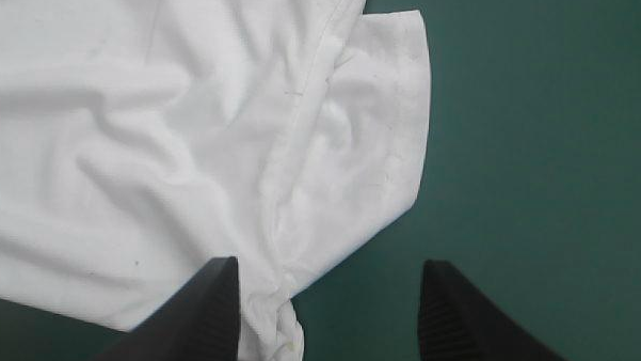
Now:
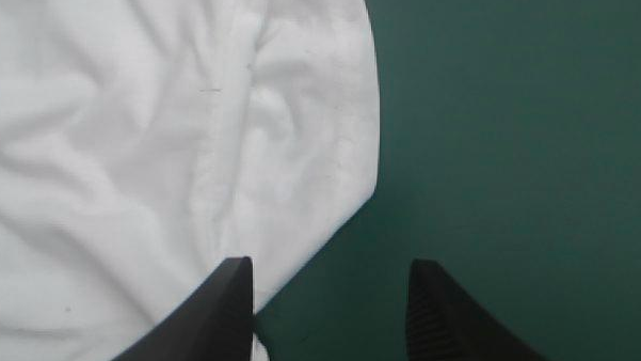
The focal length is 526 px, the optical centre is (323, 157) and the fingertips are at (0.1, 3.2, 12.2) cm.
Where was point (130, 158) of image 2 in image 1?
[214, 141]
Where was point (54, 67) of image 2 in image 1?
[162, 56]
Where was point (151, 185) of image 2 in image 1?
[229, 166]
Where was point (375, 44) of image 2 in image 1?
[432, 81]
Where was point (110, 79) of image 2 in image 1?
[207, 74]
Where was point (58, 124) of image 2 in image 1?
[157, 103]
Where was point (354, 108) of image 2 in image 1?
[406, 131]
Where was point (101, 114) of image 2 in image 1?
[194, 102]
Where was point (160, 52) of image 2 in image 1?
[253, 58]
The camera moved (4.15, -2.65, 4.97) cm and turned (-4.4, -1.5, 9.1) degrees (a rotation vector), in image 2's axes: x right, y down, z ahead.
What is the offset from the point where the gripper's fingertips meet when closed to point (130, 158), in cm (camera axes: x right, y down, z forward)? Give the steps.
Same point in image 1: (214, 141)
Lens distortion: small
With the camera's turn undone = (214, 141) rotated by (4.4, 1.5, -9.1) degrees = (223, 117)
Shift in x = 223 - 130 = 93 px
Pixels from centre = 223 - 323 = -100 px
Depth = (focal length * move right - pixels from centre * move ahead) / shift = (526 * 4.15 - (-100) * 4.97) / 93 = (2182.9 - (-497)) / 93 = 2679.9 / 93 = 28.8 cm
Right of the camera = (x - centre x) * depth / focal length = (130 - 323) * 28.8 / 526 = -10.6 cm
Down from the camera = (y - centre y) * depth / focal length = (158 - 157) * 28.8 / 526 = 0.1 cm
From the fingertips = (right, down, depth) - fingertips = (-10.6, 0.1, 28.8) - (0.1, 3.2, 12.2) = (-10.7, -3.1, 16.6) cm
Between the fingers? no
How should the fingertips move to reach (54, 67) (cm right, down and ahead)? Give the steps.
Same point in image 1: (162, 56)
Lens distortion: small
With the camera's turn undone = (162, 56) rotated by (4.4, 1.5, -9.1) degrees = (157, 41)
Shift in x = 157 - 54 = 103 px
Pixels from centre = 157 - 323 = -166 px
Depth = (focal length * move right - pixels from centre * move ahead) / shift = (526 * 4.15 - (-166) * 4.97) / 103 = (2182.9 - (-825.02)) / 103 = 3007.92 / 103 = 29.2 cm
Right of the camera ≈ -14.8 cm
Down from the camera ≈ -4.9 cm
From the fingertips = (right, down, depth) - fingertips = (-14.8, -4.9, 29.2) - (0.1, 3.2, 12.2) = (-14.9, -8.1, 17.0) cm
Between the fingers? no
